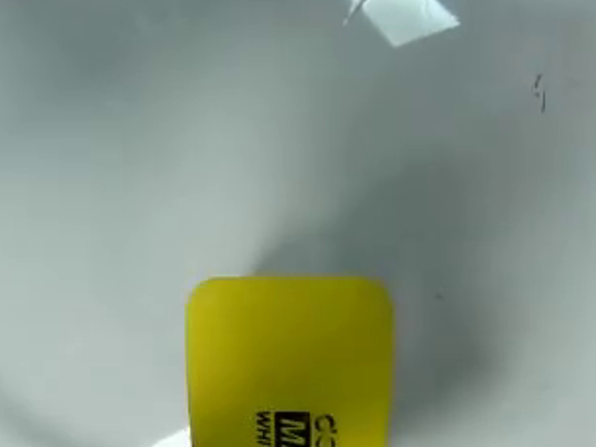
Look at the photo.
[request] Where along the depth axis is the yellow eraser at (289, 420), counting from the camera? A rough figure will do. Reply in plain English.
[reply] 0.08 m or so.
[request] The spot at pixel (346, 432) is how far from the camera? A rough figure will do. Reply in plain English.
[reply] Approximately 0.08 m.
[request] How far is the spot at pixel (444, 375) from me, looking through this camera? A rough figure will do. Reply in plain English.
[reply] About 0.15 m.
